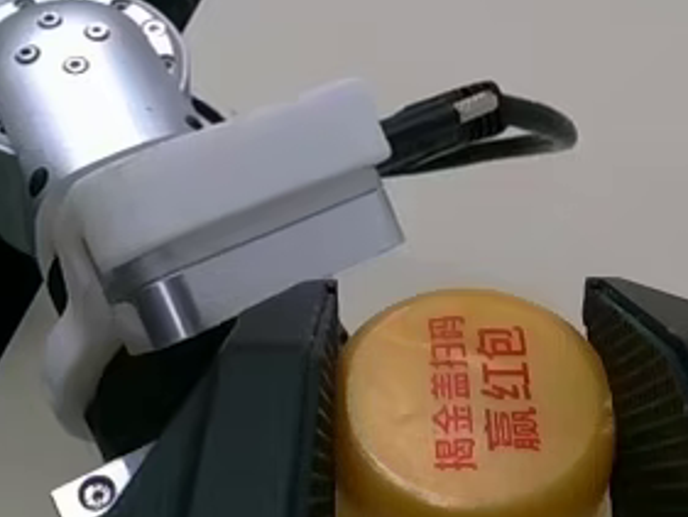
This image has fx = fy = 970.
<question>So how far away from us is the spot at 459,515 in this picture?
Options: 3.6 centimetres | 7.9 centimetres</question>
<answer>7.9 centimetres</answer>
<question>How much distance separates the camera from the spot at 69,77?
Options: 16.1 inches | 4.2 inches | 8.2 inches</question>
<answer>8.2 inches</answer>
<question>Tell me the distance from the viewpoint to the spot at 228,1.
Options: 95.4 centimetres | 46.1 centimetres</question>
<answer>46.1 centimetres</answer>
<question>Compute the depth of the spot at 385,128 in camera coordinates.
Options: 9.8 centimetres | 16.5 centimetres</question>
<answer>16.5 centimetres</answer>
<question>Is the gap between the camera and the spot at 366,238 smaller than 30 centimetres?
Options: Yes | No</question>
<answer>Yes</answer>
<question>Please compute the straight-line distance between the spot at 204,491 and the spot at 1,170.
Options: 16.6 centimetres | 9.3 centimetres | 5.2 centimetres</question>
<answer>16.6 centimetres</answer>
